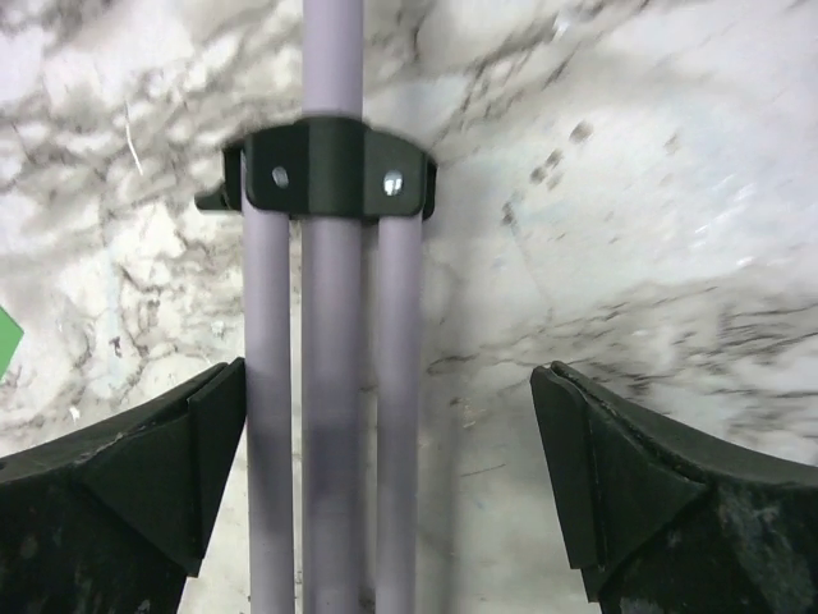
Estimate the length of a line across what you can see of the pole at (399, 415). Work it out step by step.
Real size ≈ 1.2 cm
Endpoints: (377, 415), (417, 415)
Size in pixels = 417 - 377 = 40 px
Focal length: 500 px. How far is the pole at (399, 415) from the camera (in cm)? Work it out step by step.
Distance = focal length · real size / size in pixels = 500 · 1.2 / 40 = 15.0 cm
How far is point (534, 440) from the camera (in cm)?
17.4
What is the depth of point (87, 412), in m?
0.246
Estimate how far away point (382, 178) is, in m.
0.140
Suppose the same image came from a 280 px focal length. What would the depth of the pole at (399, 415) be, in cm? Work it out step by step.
Distance = focal length · real size / size in pixels = 280 · 1.2 / 40 = 8.4 cm
